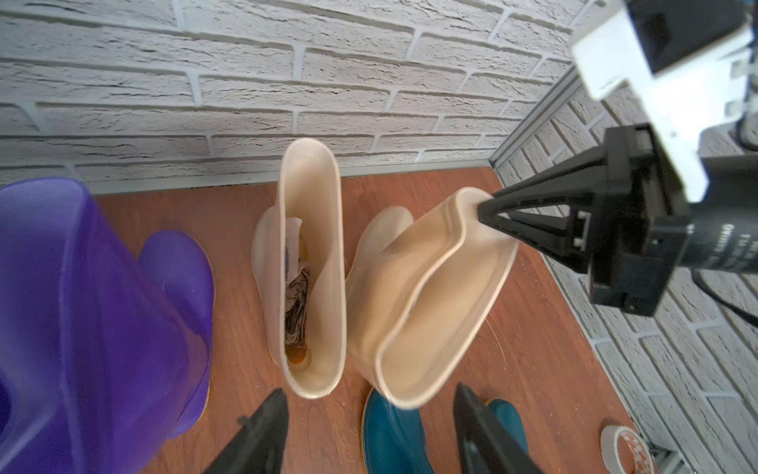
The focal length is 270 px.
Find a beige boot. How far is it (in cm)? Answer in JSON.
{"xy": [309, 194], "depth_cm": 23.0}
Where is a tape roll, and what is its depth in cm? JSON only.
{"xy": [614, 431], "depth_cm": 48.8}
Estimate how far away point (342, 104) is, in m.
0.459
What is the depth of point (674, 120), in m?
0.124
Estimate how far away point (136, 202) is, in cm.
40.8
